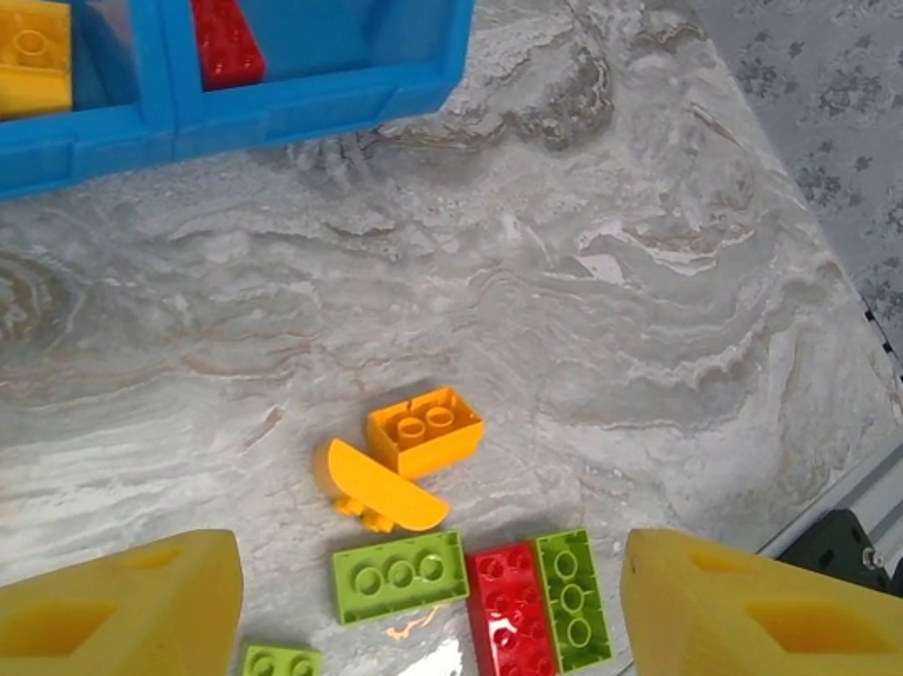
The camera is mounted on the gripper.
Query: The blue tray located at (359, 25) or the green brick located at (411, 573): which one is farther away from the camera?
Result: blue tray
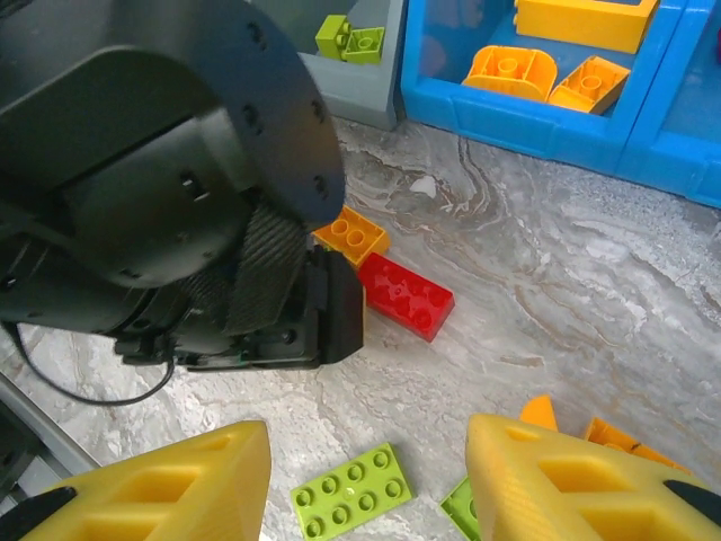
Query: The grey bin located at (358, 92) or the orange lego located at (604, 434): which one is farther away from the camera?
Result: grey bin
